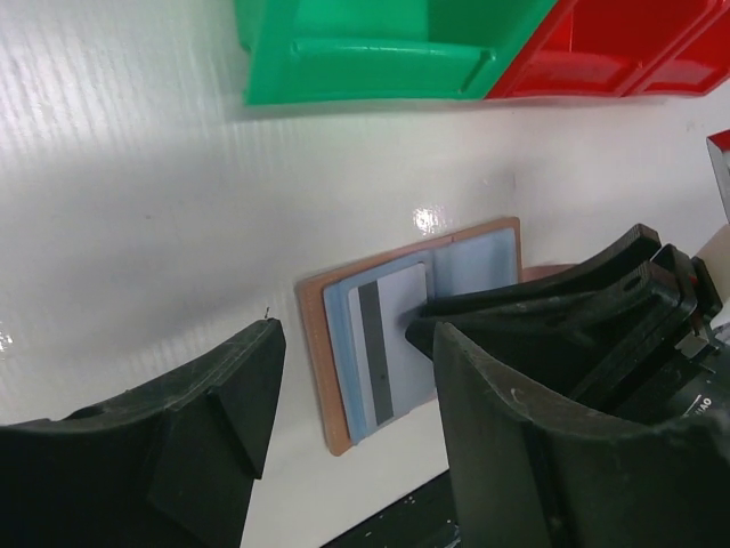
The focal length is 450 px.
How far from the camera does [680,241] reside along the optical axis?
432 mm

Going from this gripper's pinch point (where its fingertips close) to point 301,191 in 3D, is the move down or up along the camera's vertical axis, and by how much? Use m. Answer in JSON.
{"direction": "up", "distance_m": 0.057}

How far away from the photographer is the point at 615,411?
0.608 feet

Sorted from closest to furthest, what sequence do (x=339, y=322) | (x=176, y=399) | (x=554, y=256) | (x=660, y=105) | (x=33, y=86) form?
1. (x=176, y=399)
2. (x=33, y=86)
3. (x=339, y=322)
4. (x=554, y=256)
5. (x=660, y=105)

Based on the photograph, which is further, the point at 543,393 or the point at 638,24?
the point at 638,24

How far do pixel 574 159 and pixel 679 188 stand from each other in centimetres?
16.9

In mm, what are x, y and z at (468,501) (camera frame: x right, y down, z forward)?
(21, 47, 94)

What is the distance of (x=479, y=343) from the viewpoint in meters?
0.219

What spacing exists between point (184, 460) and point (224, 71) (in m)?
0.159

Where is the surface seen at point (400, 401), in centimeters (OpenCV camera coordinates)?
(1.9, 7.3, 26.7)

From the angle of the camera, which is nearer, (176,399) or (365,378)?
(176,399)

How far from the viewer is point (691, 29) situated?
23.5 cm

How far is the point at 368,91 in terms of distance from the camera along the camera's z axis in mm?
183

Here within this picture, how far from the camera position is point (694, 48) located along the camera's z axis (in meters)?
0.296

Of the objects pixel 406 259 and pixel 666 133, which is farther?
pixel 666 133

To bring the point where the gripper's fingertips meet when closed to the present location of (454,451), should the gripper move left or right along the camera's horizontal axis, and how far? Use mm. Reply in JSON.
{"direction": "right", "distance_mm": 25}

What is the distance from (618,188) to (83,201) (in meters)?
0.361

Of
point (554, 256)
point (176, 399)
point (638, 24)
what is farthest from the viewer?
point (554, 256)

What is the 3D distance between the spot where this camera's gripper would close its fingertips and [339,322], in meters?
0.082

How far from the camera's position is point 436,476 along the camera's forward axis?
310 millimetres

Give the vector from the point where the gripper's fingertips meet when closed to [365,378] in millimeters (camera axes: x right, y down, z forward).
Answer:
(2, 39, 98)

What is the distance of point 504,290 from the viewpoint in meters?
0.235

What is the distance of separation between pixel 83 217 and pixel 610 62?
0.883 ft

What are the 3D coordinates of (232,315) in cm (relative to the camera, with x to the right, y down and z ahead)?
(-6.3, 1.7, 20.5)

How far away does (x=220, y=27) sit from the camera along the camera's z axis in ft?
0.581

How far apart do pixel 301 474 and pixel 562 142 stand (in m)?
0.270
